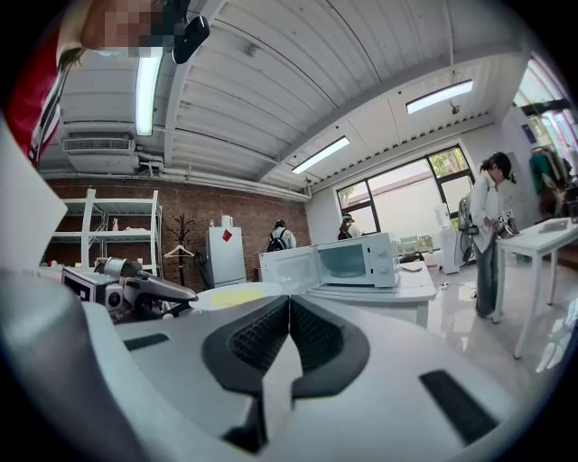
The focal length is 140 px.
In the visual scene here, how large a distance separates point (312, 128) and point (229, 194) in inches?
75.80

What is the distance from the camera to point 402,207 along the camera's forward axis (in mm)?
2376

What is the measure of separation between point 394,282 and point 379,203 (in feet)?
9.600

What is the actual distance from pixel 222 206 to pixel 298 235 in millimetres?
2059

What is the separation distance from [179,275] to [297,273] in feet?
6.951

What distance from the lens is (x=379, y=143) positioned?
6.895 ft

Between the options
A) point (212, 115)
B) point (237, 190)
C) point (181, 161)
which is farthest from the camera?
point (237, 190)

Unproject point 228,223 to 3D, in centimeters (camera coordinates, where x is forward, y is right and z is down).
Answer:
(199.3, -94.0, -8.7)

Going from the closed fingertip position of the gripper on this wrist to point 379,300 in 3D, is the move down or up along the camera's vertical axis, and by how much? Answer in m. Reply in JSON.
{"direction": "down", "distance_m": 0.215}

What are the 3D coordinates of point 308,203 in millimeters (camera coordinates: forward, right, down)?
(4019, 582, -768)

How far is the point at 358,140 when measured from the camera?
6.657 ft

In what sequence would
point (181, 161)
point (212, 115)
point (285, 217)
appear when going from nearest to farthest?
point (212, 115)
point (181, 161)
point (285, 217)

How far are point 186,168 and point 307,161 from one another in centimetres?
220.9

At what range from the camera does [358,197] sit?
121.27 inches

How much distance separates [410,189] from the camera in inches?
87.74

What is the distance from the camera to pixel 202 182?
2.080 m

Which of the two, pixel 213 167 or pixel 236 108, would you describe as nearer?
pixel 236 108

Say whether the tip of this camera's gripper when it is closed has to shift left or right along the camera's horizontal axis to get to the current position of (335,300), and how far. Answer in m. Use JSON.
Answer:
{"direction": "right", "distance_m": 0.209}

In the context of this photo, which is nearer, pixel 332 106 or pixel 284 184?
pixel 332 106

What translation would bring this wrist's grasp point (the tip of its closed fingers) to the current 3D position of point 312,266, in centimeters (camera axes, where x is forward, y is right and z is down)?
(60.6, 13.6, 15.0)

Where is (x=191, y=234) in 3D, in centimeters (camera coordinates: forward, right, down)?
(197.9, -162.8, 8.6)

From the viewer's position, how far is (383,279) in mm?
468

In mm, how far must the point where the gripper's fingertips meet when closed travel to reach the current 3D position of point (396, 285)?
581

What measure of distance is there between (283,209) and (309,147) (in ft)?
5.543

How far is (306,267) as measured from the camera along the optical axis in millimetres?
687

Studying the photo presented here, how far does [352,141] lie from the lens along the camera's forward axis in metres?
2.056

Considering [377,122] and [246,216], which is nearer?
[377,122]
